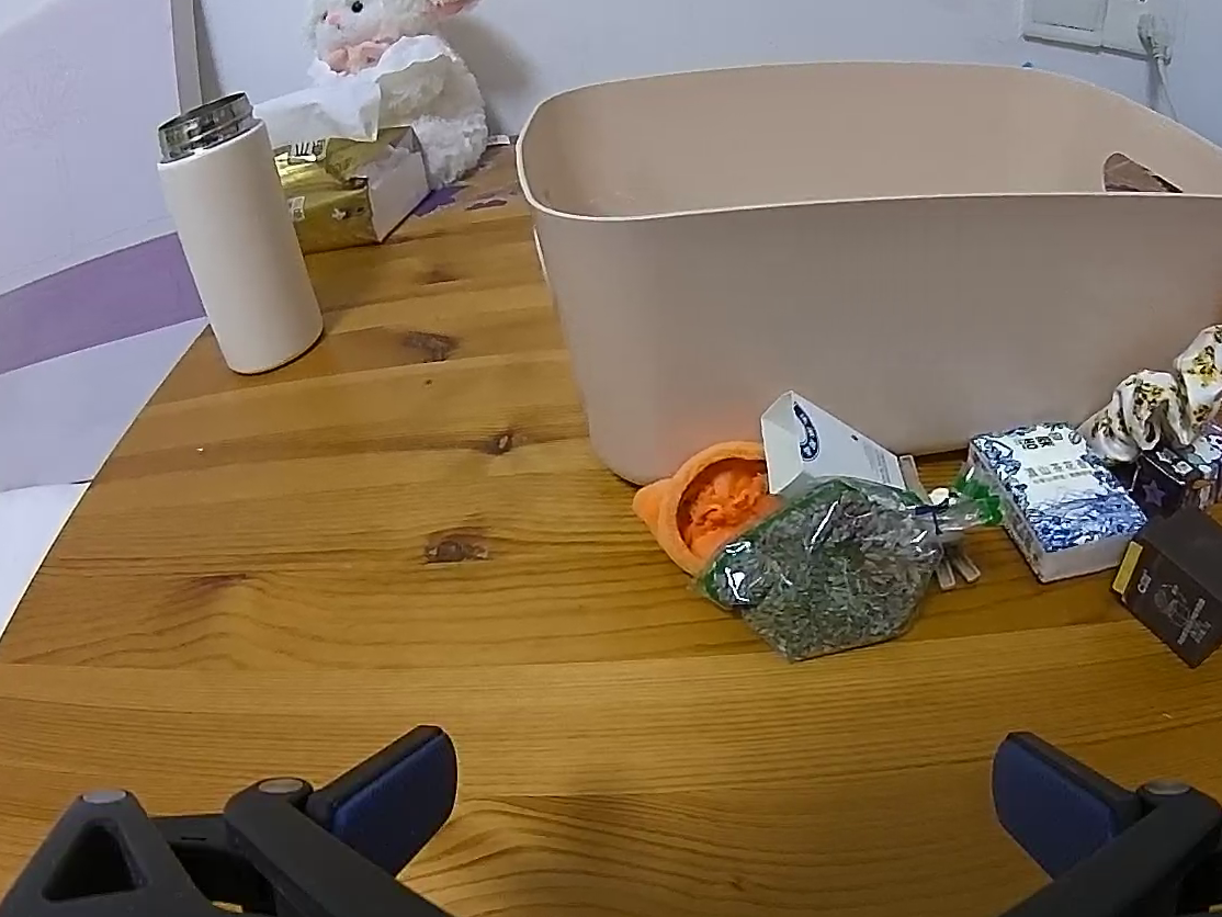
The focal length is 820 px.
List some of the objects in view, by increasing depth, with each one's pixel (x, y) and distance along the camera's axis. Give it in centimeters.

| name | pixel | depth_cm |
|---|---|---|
| green plastic bag | [841, 565] | 24.5 |
| white card | [805, 444] | 25.5 |
| blue white box | [1066, 511] | 26.8 |
| orange plush toy | [722, 489] | 28.5 |
| white bottle | [226, 201] | 33.6 |
| gold tissue pack | [340, 192] | 50.0 |

